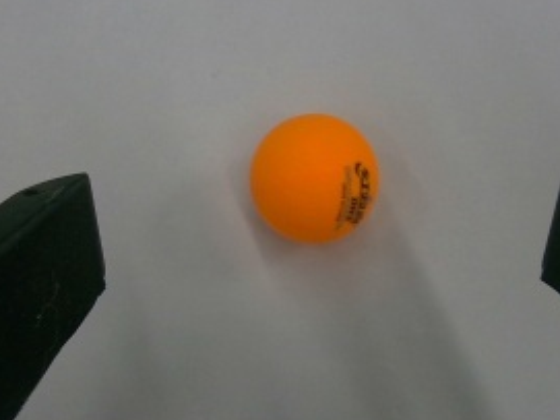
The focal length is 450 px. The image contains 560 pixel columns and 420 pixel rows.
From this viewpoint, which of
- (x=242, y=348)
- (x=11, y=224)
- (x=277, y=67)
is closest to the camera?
(x=11, y=224)

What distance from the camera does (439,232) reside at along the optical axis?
0.512ft

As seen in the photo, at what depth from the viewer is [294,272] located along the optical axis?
0.509ft

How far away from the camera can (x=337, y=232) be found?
0.132 m

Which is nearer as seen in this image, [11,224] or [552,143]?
[11,224]

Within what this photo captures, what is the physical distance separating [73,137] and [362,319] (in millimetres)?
125

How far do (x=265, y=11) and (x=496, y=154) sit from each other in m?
0.106

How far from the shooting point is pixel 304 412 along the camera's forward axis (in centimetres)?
14.5

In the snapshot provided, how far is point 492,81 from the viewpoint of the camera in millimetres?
168

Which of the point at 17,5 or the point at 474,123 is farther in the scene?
the point at 17,5

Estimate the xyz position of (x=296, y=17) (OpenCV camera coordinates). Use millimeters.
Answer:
(7, -78, 179)

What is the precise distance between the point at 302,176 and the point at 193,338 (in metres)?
0.068

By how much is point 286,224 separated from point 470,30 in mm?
113

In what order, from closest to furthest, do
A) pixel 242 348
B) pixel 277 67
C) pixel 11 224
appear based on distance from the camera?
pixel 11 224 → pixel 242 348 → pixel 277 67

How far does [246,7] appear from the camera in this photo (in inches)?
7.13

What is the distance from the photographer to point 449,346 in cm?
14.7

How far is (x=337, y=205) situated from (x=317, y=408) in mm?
68

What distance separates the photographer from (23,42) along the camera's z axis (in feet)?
0.596

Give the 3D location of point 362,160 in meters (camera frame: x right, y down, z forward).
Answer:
(0.023, -0.014, 0.126)

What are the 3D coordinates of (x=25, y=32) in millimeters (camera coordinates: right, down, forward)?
(-104, -73, 183)

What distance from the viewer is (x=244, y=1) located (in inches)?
7.16

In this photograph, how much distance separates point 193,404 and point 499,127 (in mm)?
145

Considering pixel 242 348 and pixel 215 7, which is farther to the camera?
pixel 215 7
